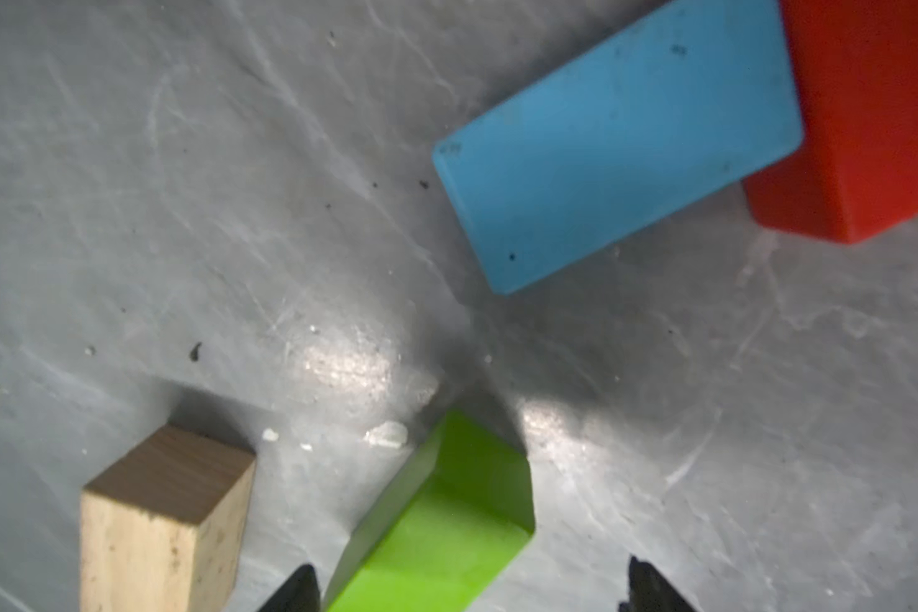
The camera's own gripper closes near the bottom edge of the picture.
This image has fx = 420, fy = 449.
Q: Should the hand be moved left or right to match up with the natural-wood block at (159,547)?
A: left
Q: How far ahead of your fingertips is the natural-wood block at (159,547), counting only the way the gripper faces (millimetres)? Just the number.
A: 12
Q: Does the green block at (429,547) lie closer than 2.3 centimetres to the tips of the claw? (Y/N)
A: Y.
